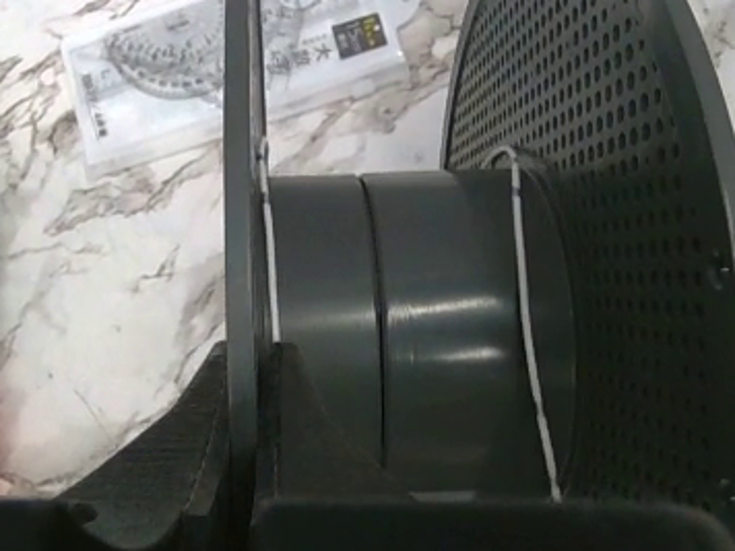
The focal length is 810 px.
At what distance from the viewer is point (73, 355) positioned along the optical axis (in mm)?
413

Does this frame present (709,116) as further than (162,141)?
No

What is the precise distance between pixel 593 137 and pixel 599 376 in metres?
0.044

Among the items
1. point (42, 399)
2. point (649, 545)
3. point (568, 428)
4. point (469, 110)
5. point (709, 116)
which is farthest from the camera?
point (42, 399)

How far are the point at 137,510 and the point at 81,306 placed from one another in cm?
36.6

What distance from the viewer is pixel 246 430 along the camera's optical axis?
99 millimetres

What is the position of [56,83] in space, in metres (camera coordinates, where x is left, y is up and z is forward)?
(0.171, 0.106, 0.429)

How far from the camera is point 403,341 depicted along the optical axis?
162 mm

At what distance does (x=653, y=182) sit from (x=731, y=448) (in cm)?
4.2

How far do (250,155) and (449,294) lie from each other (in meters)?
0.068

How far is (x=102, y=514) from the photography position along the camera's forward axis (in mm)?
70

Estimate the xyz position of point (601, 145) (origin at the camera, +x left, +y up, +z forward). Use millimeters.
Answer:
(-42, 24, 151)

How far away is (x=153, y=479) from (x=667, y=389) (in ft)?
0.279

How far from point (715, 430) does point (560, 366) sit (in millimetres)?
47

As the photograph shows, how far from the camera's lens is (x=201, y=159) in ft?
1.375

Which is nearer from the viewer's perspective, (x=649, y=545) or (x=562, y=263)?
(x=649, y=545)

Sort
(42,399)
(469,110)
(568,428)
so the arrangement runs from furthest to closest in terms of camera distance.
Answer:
(42,399)
(469,110)
(568,428)

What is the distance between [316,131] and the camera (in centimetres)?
41.6

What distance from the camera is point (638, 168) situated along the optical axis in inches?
5.35

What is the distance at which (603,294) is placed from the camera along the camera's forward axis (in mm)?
152

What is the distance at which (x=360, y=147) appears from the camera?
0.413 metres

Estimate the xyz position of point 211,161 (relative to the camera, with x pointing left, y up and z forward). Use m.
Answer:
(0.082, 0.060, 0.418)

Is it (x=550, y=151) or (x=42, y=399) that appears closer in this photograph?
(x=550, y=151)
